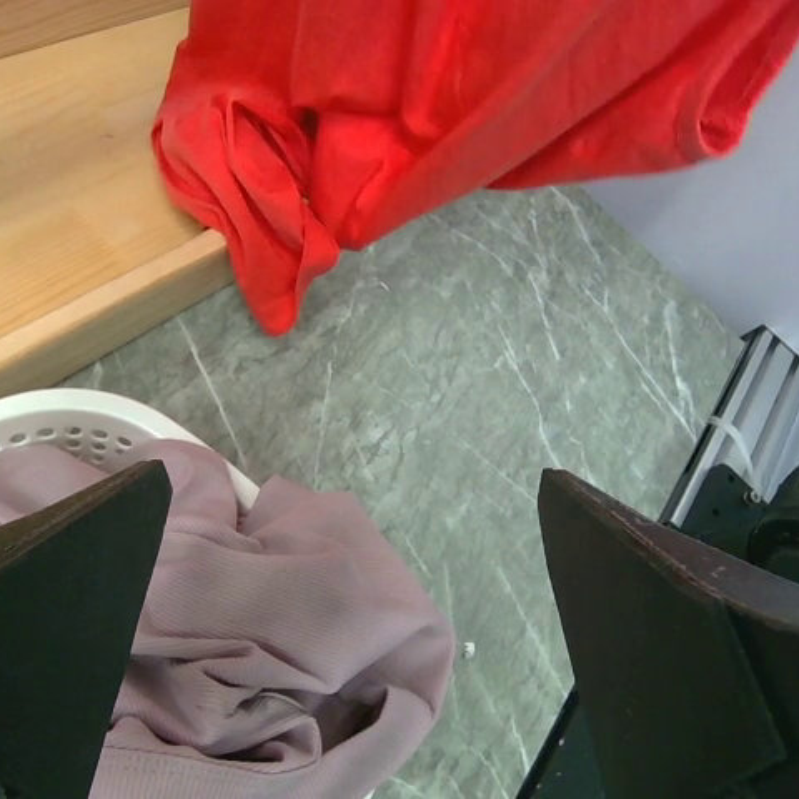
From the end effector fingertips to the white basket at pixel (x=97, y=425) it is 201 mm.
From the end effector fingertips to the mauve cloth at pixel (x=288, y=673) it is 110 mm.
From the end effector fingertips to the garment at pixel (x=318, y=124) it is 292 mm.
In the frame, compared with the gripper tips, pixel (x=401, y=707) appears lower.
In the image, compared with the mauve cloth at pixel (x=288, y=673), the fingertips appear higher.
